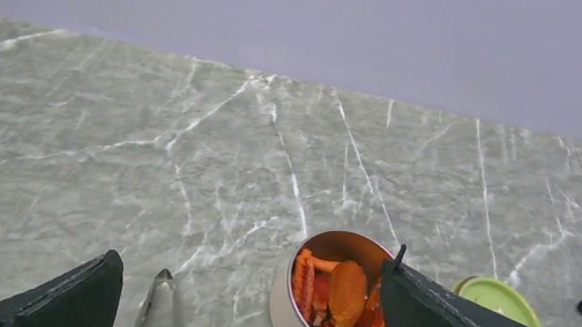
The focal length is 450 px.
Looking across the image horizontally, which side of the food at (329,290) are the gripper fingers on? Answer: left
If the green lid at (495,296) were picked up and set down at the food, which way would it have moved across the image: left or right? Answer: left
